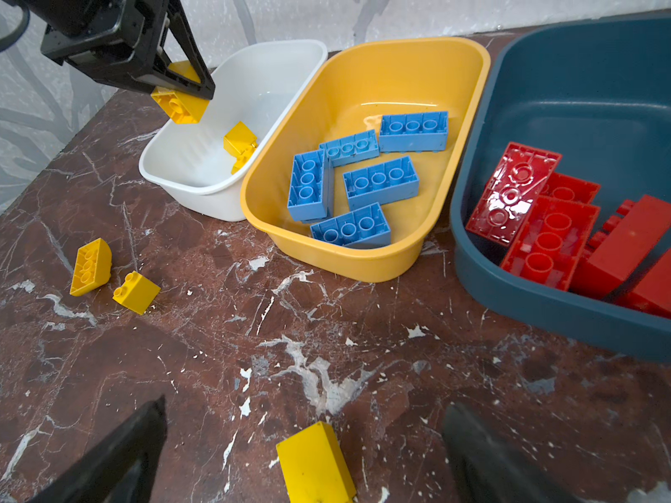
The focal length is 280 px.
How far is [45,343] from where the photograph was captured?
278 mm

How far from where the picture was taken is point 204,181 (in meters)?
0.360

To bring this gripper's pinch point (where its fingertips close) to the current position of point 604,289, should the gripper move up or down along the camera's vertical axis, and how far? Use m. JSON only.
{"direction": "up", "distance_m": 0.029}

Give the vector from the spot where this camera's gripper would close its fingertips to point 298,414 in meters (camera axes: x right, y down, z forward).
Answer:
(-0.015, 0.062, 0.113)

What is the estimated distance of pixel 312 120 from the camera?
0.312 m

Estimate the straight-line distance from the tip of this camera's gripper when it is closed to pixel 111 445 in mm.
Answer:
52

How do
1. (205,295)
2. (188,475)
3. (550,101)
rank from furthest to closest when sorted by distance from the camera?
(550,101) → (205,295) → (188,475)

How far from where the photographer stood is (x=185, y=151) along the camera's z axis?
352 millimetres

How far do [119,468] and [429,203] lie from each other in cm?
26.5

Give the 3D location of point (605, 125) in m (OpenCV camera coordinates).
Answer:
(0.232, -0.104, 0.282)

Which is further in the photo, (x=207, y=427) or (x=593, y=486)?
(x=207, y=427)

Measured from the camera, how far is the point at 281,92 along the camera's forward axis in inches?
16.50

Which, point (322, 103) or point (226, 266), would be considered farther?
point (322, 103)

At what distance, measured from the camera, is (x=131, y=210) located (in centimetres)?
36.4

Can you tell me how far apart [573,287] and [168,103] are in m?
0.348

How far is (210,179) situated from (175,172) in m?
0.044

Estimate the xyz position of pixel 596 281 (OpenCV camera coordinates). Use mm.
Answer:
(159, 17, 198)

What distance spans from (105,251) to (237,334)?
8.43 inches

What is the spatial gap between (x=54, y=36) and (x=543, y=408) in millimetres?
402

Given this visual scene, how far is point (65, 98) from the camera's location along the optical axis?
0.556 m

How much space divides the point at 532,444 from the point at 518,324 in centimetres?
6.8

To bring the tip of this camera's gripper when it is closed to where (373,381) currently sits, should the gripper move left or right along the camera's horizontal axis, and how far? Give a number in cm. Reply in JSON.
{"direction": "right", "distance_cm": 3.9}

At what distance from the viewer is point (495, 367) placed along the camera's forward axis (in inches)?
8.04

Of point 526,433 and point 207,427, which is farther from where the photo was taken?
point 207,427

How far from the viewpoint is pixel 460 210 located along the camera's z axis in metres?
0.190

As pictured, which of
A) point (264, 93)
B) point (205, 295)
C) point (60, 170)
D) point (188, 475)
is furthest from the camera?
point (60, 170)

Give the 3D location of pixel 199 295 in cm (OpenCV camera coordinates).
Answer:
(-13.9, 4.2, 27.3)
